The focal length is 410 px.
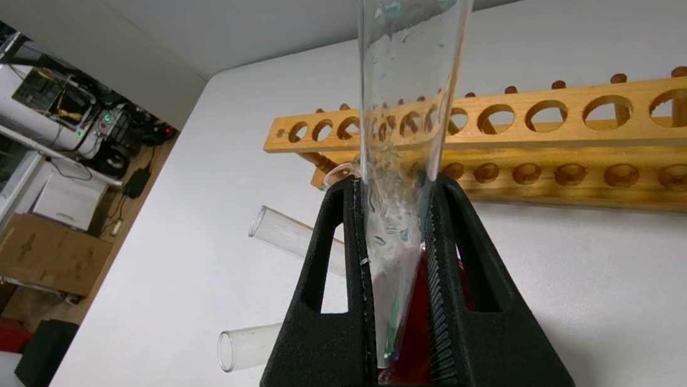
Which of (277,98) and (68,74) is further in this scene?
(68,74)

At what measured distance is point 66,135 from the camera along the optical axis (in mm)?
2621

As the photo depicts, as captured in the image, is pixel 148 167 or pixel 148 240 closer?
pixel 148 240

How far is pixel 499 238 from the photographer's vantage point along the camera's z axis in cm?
30.0

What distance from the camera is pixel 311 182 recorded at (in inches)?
17.06

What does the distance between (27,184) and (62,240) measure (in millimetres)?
442

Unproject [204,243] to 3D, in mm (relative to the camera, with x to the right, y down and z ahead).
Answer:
(-178, 64, 529)

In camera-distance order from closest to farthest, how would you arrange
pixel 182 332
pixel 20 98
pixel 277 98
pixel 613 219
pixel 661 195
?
pixel 661 195 → pixel 613 219 → pixel 182 332 → pixel 277 98 → pixel 20 98

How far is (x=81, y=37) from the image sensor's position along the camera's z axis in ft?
2.595

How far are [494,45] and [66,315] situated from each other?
284.8 cm

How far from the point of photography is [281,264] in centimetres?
42.6

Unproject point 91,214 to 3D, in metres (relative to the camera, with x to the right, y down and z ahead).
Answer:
(-1.621, 0.139, 2.680)

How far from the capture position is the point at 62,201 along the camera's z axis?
2558 millimetres

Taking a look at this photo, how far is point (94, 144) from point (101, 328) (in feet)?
8.407

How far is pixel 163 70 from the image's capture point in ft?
2.668

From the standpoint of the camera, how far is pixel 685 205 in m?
0.231

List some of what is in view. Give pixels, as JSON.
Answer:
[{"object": "clear test tube", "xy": [403, 132]}]

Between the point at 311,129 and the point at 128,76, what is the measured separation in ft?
2.363
